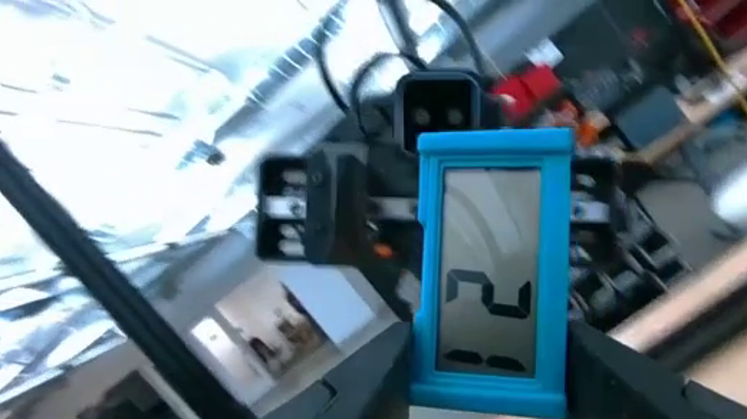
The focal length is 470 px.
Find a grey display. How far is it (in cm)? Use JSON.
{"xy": [490, 217], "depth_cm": 10.7}
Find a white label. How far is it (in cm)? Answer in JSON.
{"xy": [545, 49], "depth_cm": 371.3}
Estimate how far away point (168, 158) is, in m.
3.65
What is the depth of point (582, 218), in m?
0.23
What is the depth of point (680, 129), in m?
2.01
